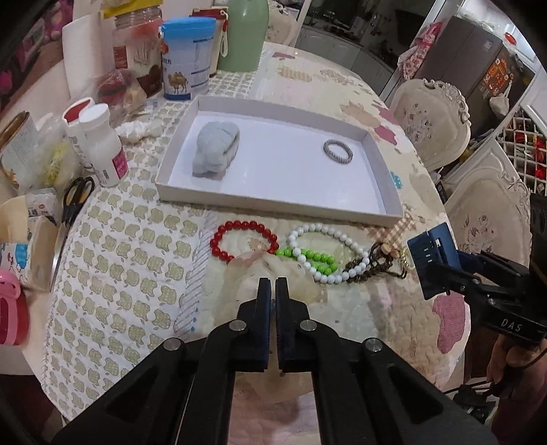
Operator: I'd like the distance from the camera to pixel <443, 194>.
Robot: 124.4cm
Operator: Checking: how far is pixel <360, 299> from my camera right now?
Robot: 23.1cm
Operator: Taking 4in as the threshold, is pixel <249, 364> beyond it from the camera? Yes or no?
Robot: No
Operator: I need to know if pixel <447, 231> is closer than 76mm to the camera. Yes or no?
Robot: No
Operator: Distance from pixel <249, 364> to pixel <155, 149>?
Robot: 30.7cm
